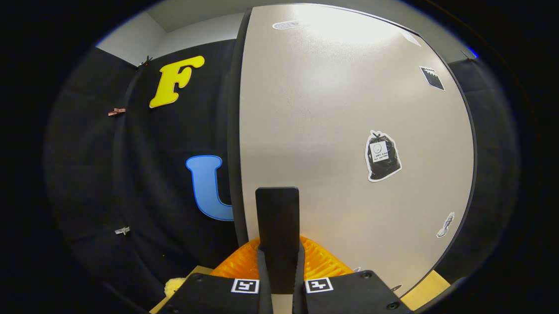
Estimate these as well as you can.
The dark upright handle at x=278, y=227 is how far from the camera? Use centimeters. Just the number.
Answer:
12
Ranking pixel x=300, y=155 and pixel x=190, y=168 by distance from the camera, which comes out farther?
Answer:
pixel x=190, y=168
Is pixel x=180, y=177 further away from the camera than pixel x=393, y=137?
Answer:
yes
